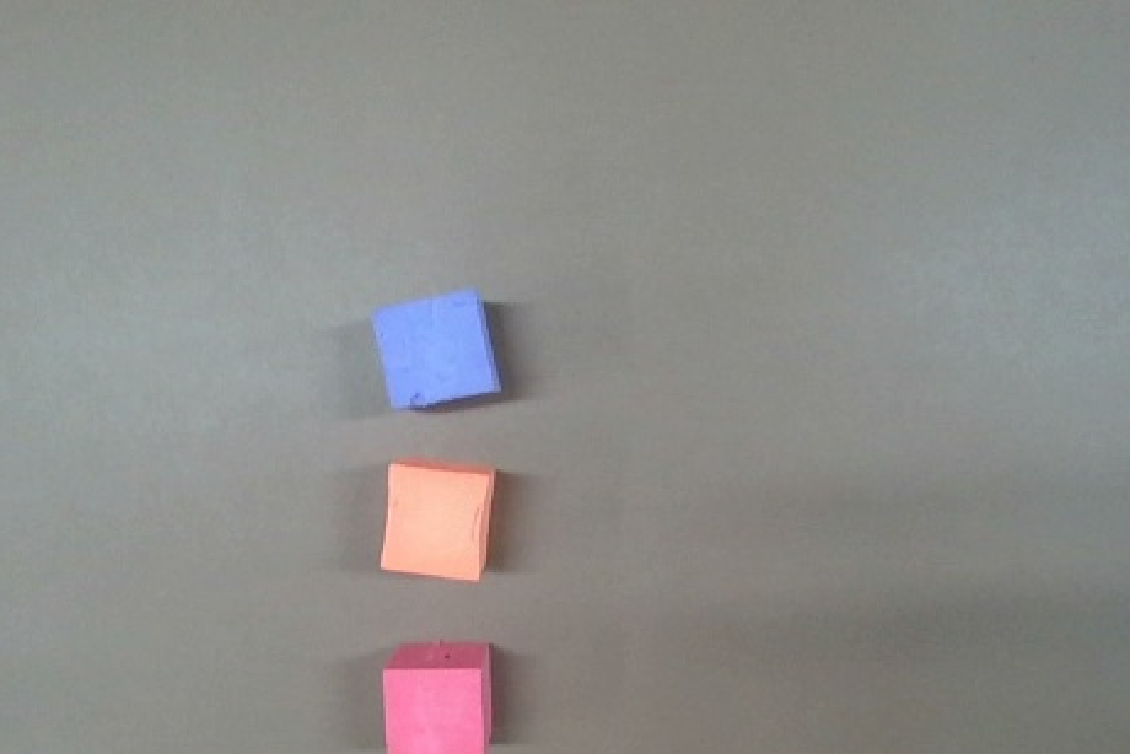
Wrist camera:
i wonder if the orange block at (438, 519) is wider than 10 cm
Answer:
Nope.
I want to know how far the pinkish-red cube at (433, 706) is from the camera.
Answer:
Around 57.4 cm.
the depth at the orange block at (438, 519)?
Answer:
I'd say 56.1 cm.
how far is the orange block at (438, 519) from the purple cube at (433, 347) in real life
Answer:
Looks like 10.0 cm.
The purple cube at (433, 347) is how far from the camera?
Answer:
54.6 cm, roughly.
